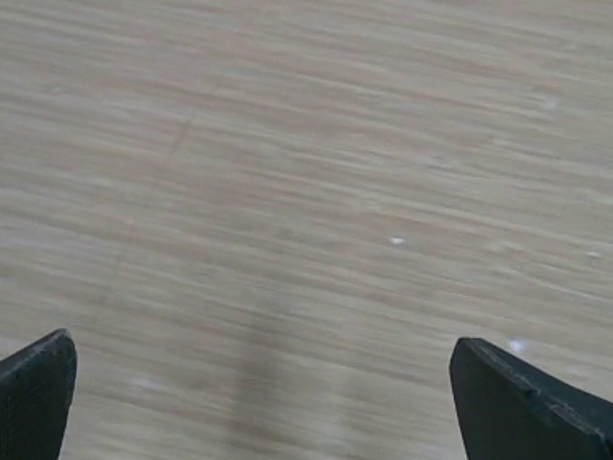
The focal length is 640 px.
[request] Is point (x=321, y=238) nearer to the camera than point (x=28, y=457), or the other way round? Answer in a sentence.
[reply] Point (x=28, y=457) is nearer the lens.
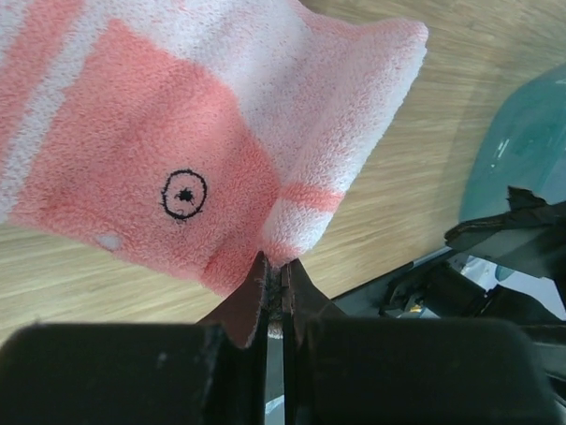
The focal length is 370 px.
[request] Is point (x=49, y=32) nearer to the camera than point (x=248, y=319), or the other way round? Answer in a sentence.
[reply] Point (x=248, y=319) is nearer the lens.
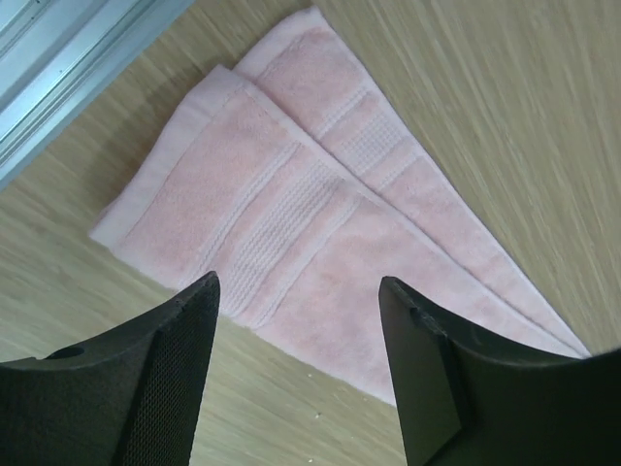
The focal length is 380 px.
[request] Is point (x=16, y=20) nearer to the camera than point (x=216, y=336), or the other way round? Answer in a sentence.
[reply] Point (x=16, y=20) is nearer the lens.
